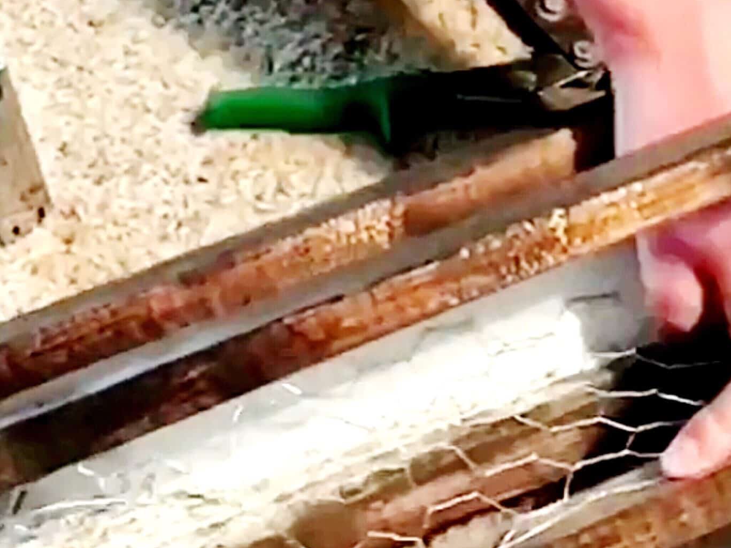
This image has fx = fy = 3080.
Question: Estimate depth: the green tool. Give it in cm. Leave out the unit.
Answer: 134

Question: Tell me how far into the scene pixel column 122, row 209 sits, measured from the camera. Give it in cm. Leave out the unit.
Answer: 135

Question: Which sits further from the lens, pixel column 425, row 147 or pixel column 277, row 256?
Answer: pixel column 425, row 147

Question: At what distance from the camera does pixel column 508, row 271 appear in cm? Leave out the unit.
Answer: 108

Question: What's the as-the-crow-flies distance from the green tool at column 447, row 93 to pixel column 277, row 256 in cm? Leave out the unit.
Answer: 25

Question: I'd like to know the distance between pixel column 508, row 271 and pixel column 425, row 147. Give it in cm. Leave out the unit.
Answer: 29

